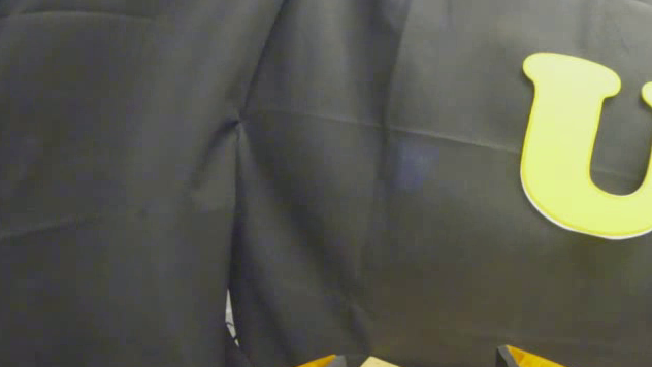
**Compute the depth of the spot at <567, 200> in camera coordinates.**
About 41.3cm.

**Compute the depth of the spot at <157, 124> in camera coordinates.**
About 53.3cm.

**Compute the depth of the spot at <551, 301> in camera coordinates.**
About 43.0cm.

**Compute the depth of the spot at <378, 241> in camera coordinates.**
About 59.7cm.

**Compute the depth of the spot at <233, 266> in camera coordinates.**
About 75.0cm.

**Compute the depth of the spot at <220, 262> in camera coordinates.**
About 67.1cm.

